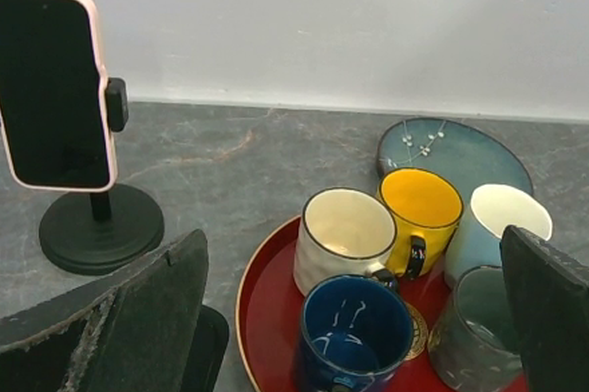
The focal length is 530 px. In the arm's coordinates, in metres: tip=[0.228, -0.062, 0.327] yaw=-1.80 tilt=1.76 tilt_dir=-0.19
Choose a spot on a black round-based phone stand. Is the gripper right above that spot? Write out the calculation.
Black round-based phone stand: pixel (101, 229)
Going straight down, the gripper lands: below the picture
Error right in the picture ≈ -0.187 m
Error up in the picture ≈ 0.250 m
Picture right, in the arm's axes = (cos(yaw), sin(yaw)) = (cos(-1.80), sin(-1.80)) = (-0.227, -0.974)
Picture up, in the arm's axes = (-sin(yaw), cos(yaw)) = (0.974, -0.227)
Move = error right × picture right + error up × picture up = -0.187 × (-0.227, -0.974) + 0.250 × (0.974, -0.227) = (0.286, 0.125) m
New position = tip + move = (0.228, -0.062) + (0.286, 0.125) = (0.514, 0.063) m
Length of the move = √(0.286² + 0.125²) = 0.312 m
Lined up (within 0.02 m)? 0.312 ≥ 0.02, so no
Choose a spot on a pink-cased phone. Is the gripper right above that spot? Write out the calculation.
Pink-cased phone: pixel (44, 86)
Going straight down, the gripper lands: below the picture
Error right in the picture ≈ -0.198 m
Error up in the picture ≈ 0.218 m
Picture right, in the arm's axes = (cos(yaw), sin(yaw)) = (cos(-1.80), sin(-1.80)) = (-0.227, -0.974)
Picture up, in the arm's axes = (-sin(yaw), cos(yaw)) = (0.974, -0.227)
Move = error right × picture right + error up × picture up = -0.198 × (-0.227, -0.974) + 0.218 × (0.974, -0.227) = (0.257, 0.143) m
New position = tip + move = (0.228, -0.062) + (0.257, 0.143) = (0.485, 0.081) m
Length of the move = √(0.257² + 0.143²) = 0.294 m
Lined up (within 0.02 m)? 0.294 ≥ 0.02, so no
